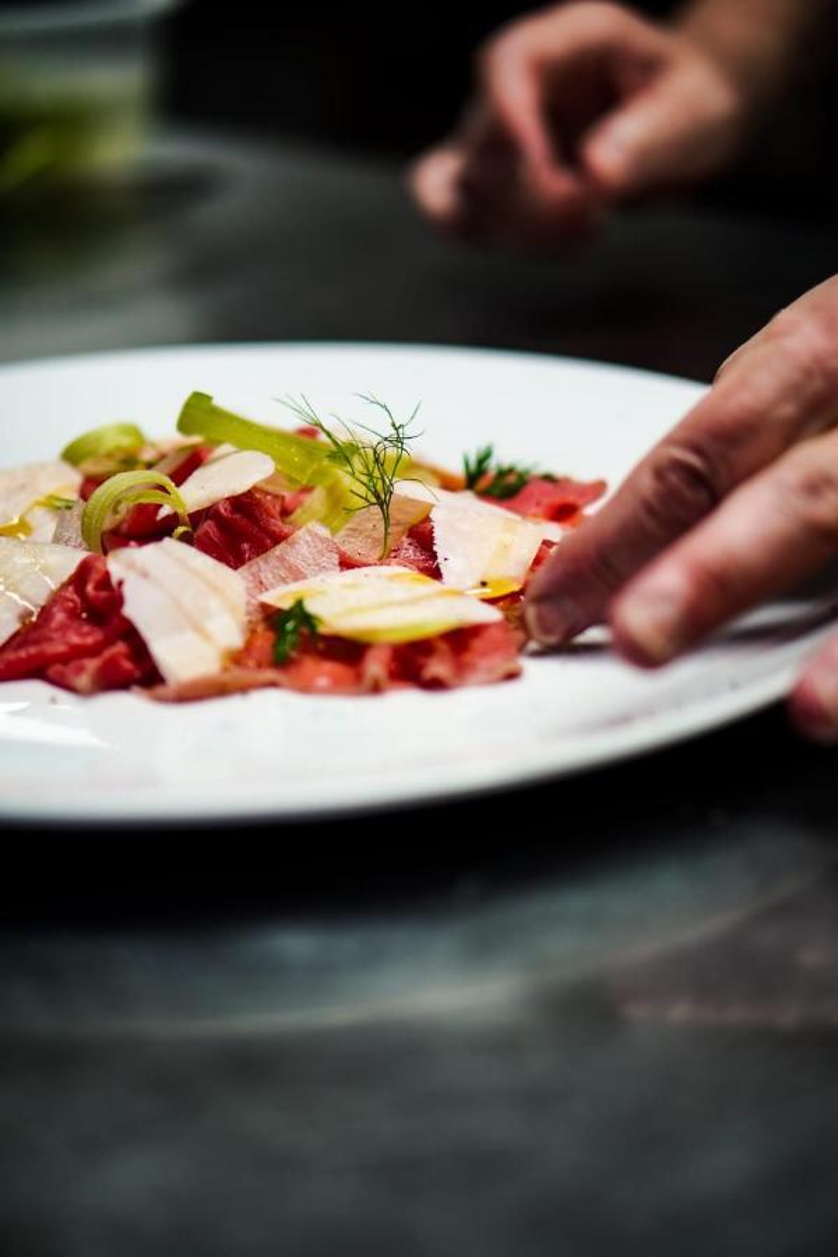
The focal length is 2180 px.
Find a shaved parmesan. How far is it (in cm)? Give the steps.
Location: (384, 604)
Opposite edges: (261, 595), (502, 618)
Size in the image = sqrt((502 - 261)^2 + (618 - 595)^2) = 242 px
True size: about 5.0 cm
Depth = focal length * true size / size in the image = 2180 * 5.0 / 242 = 45.0 cm
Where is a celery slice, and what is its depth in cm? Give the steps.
Location: (257, 437)
Opposite edges: (183, 408), (334, 472)
Size in the image = sqrt((334 - 183)^2 + (472 - 408)^2) = 164 px
True size: about 3.9 cm
Depth = focal length * true size / size in the image = 2180 * 3.9 / 164 = 51.8 cm
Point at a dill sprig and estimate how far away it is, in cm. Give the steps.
Location: (365, 453)
Opposite edges: (303, 394), (388, 548)
Size in the image = sqrt((388 - 303)^2 + (548 - 394)^2) = 176 px
True size: about 4.1 cm
Depth = focal length * true size / size in the image = 2180 * 4.1 / 176 = 50.8 cm
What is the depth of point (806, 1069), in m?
0.36
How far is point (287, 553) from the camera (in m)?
0.48
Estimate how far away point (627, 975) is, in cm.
37.8
